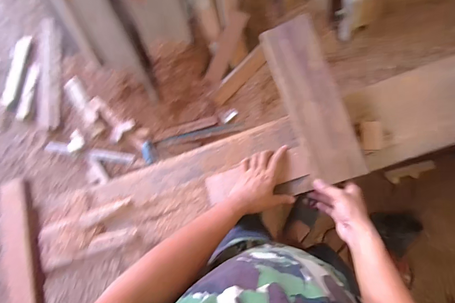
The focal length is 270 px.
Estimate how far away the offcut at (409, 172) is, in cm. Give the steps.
Endpoints: (387, 178), (435, 165)
True size ≈ 22.6 cm
Size in pixels = √((435 - 387)² + (178 - 165)²) = 50 px
Depth = focal length · true size / size in pixels = 270 · 22.6 / 50 = 122.0 cm
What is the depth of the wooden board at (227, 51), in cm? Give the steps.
Endpoints: (242, 11), (209, 83)
True size ≈ 34.8 cm
Size in pixels = √((242 - 209)² + (83 - 11)²) = 79 px
Depth = focal length · true size / size in pixels = 270 · 34.8 / 79 = 118.9 cm
